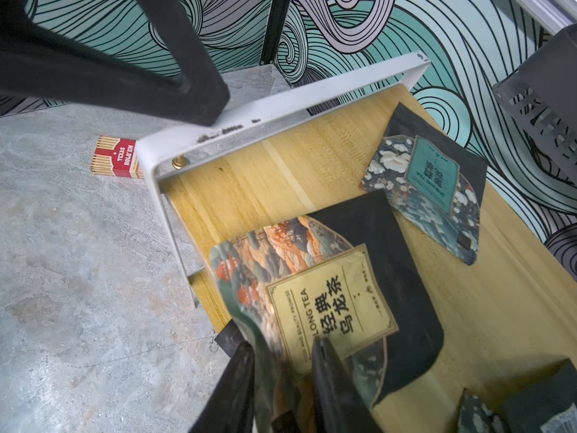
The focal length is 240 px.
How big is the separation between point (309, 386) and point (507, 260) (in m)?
0.156

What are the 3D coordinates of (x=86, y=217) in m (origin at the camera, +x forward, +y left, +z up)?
(0.379, 0.327, -0.001)

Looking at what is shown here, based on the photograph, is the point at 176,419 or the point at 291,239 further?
the point at 176,419

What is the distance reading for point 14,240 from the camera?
0.338m

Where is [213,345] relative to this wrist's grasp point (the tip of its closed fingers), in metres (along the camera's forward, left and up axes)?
(0.279, 0.114, -0.137)

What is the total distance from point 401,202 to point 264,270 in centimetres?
9.8

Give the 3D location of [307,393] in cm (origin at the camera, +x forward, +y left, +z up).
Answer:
(8.9, -0.7, -6.0)

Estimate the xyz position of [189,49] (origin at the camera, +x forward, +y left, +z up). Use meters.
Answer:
(0.080, 0.034, 0.053)

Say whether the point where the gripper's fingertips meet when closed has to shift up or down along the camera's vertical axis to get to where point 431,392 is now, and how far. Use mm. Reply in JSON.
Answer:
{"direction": "down", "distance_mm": 24}

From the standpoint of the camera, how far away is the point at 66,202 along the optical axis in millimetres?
377

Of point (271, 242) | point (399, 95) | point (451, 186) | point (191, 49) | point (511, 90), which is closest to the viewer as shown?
point (191, 49)

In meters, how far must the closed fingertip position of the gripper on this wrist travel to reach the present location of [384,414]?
0.050

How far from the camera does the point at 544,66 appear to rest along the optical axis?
22.0 centimetres

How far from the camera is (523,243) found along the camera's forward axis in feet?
0.573

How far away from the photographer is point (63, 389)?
30.3 centimetres

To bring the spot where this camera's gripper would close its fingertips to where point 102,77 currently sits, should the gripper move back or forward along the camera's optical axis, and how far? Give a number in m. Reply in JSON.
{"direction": "back", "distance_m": 0.026}

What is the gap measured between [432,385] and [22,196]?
54.8cm

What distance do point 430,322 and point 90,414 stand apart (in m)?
0.416

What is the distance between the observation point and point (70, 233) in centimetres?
36.4

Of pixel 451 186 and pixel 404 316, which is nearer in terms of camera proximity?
pixel 404 316

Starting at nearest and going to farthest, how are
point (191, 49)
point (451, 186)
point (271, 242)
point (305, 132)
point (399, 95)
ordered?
1. point (191, 49)
2. point (271, 242)
3. point (305, 132)
4. point (451, 186)
5. point (399, 95)

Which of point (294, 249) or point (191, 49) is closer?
point (191, 49)

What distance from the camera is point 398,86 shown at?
20.2cm

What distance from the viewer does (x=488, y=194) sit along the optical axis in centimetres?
18.4

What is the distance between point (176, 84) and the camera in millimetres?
86

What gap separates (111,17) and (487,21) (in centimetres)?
60.1

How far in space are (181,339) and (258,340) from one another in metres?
0.337
